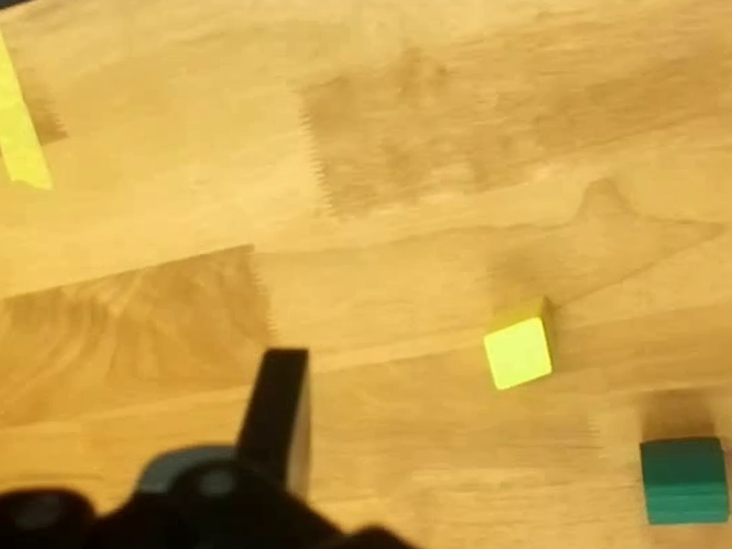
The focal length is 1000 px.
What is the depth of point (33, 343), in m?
0.576
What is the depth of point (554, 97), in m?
0.468
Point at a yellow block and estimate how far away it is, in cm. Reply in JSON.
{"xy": [520, 355], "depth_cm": 47.3}
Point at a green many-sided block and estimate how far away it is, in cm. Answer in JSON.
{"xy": [683, 459], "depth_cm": 47.7}
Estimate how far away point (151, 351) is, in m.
0.558
